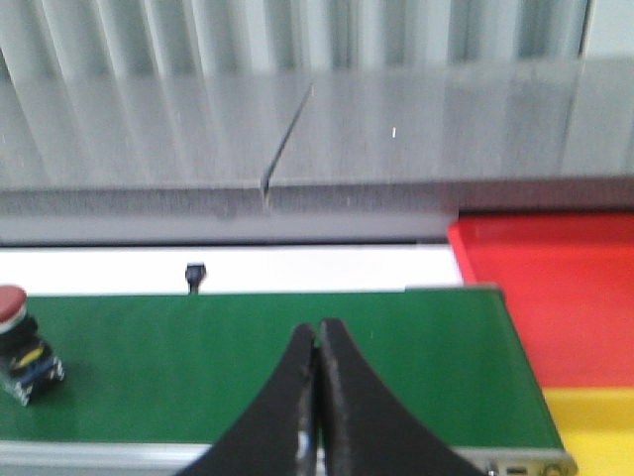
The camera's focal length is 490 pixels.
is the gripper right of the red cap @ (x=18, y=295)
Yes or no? yes
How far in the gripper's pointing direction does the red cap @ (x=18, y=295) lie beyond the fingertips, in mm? about 186 mm
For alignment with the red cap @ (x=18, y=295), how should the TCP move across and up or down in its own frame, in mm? left by 198 mm and down by 84 mm
